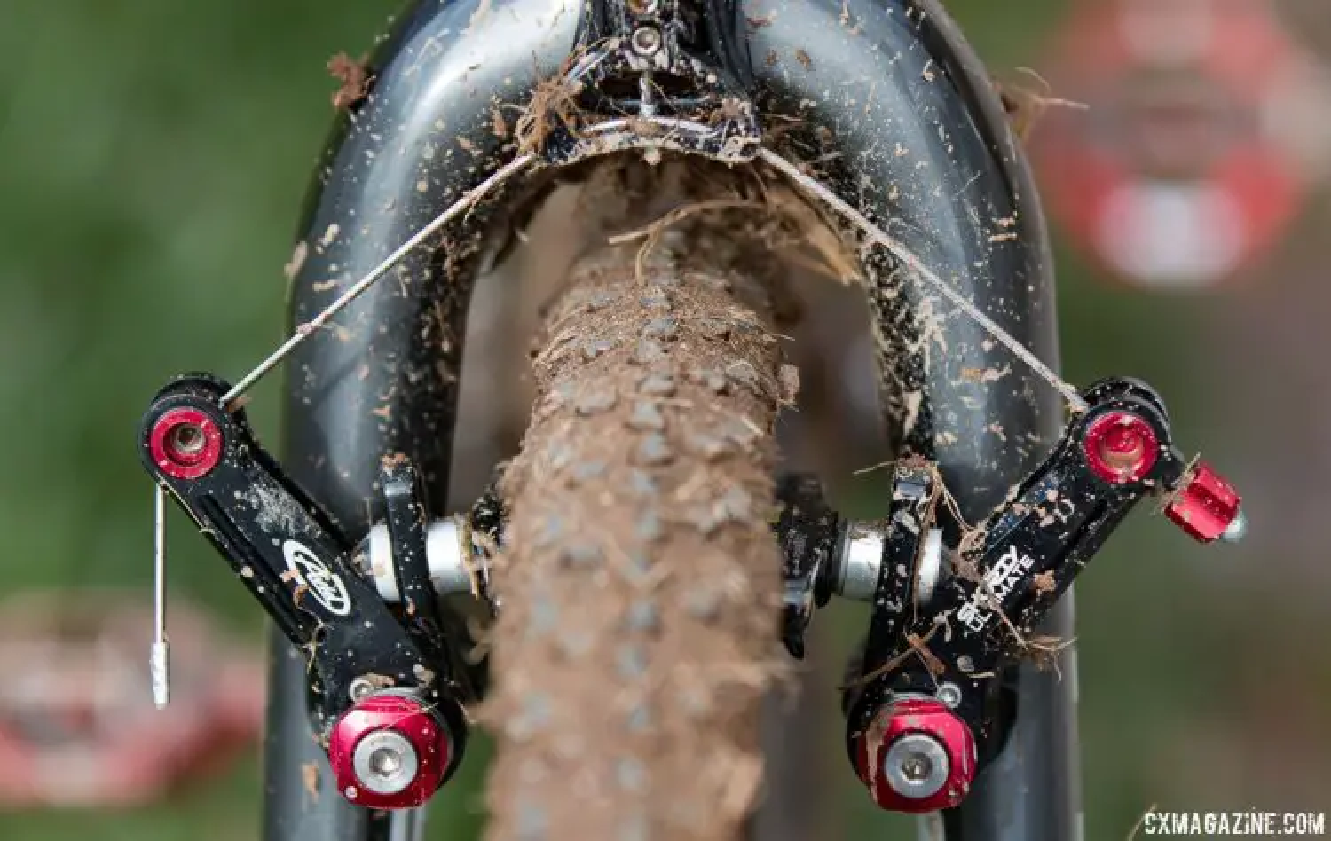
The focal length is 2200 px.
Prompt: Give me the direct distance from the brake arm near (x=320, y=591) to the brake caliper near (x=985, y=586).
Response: 9.8 centimetres or so.

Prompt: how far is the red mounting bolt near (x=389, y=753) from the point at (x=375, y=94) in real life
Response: approx 9.8 centimetres

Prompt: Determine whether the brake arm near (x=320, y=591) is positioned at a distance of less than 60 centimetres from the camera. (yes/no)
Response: Yes.

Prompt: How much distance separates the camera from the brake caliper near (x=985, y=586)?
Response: Looks like 32.2 centimetres.

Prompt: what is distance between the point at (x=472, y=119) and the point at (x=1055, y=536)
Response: Just about 10.4 centimetres.

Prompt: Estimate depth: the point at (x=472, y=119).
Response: Looks like 32.1 centimetres.

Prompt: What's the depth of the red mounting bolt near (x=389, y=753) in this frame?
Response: Depth: 31.9 centimetres.

